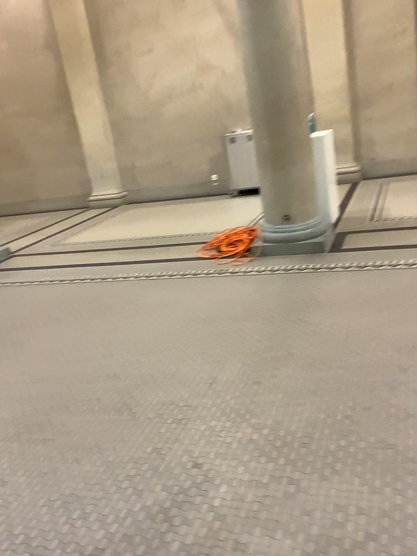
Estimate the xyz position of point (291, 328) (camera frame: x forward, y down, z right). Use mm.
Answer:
(3602, 333, 551)

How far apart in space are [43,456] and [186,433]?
2.27 feet

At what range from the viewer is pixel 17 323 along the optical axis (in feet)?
14.8

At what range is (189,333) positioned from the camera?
150 inches

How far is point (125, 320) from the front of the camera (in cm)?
423

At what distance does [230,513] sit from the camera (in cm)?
208

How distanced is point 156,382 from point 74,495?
3.17ft

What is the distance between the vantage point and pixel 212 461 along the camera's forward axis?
239 centimetres

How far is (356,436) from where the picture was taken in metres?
2.39

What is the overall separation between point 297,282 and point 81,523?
8.95 feet

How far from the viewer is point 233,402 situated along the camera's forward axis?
2.84 metres

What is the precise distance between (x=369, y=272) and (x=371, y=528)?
2.74 m

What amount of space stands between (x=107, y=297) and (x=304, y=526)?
10.5ft

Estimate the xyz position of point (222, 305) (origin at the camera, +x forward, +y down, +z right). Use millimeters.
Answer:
(4218, 212, 111)

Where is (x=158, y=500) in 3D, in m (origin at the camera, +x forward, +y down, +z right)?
(2.21, 0.89, -0.20)

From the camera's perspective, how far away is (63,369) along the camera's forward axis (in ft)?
11.6

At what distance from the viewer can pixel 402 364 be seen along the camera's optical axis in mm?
2927

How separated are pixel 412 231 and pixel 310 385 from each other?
2.52 metres
